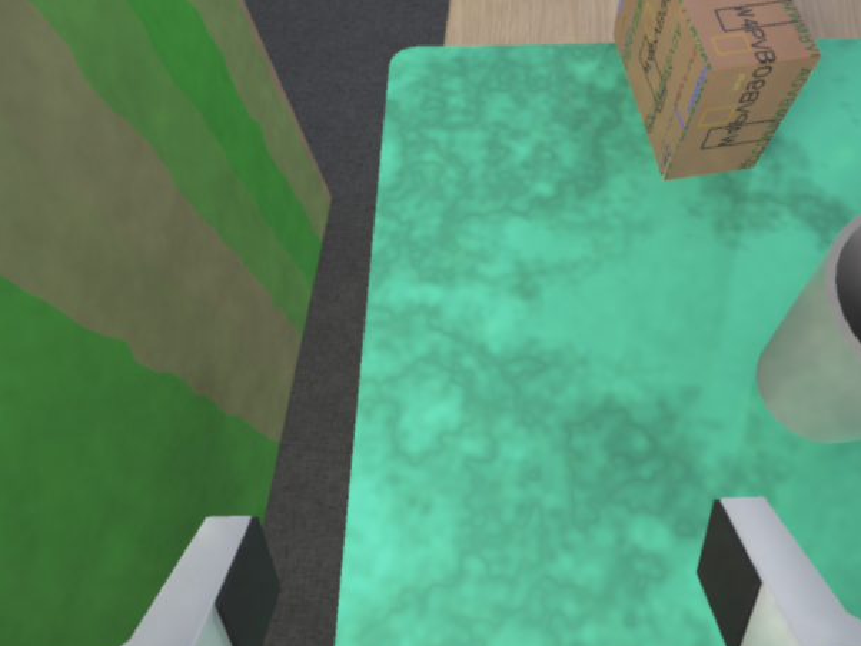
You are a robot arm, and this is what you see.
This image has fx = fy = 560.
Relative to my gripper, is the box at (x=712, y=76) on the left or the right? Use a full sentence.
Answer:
In the photo, the box is found to the right of the gripper.
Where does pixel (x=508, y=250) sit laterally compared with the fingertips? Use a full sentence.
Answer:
Lining my fingers up with pixel (x=508, y=250) takes a sideways move of 1.4 centimetres right.
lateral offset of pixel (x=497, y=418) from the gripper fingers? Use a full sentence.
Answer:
The off-center distance of pixel (x=497, y=418) from the gripper centerline is 0.6 centimetres right.
